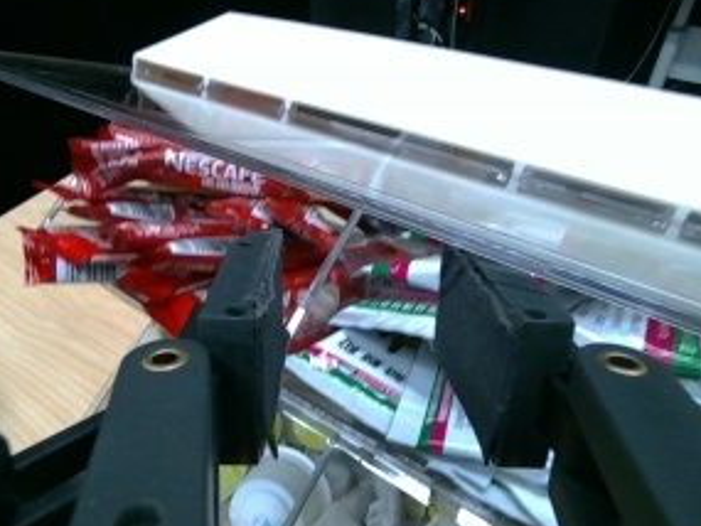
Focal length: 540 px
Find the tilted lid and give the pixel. (488, 111)
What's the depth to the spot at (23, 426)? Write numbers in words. fifteen inches
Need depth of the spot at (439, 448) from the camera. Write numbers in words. six inches
